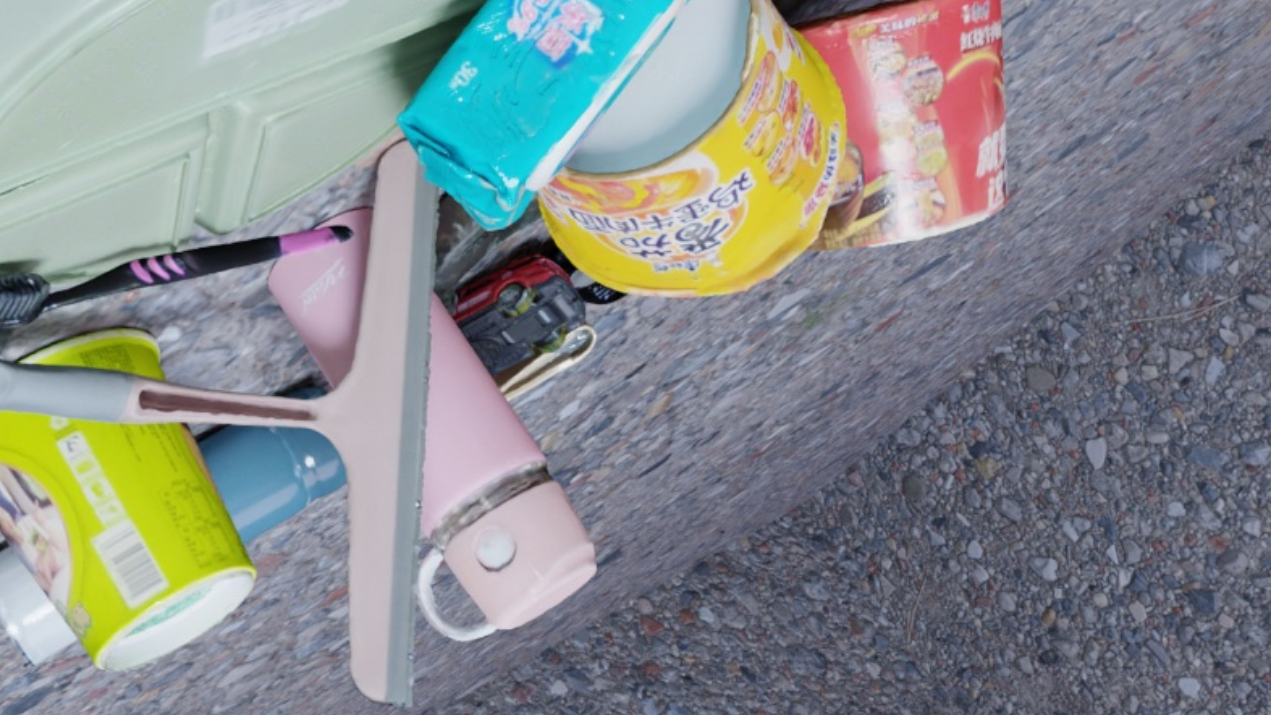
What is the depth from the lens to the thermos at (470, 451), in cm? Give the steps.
Opposite edges: (323, 222), (541, 615)
Real size across the line of sight ≈ 20.7 cm
Size in the image = √((541 - 323)² + (615 - 222)²) = 449 px
Focal length ≈ 1480 px
Distance = focal length × real size / size in the image = 1480 × 20.7 / 449 = 68.2 cm
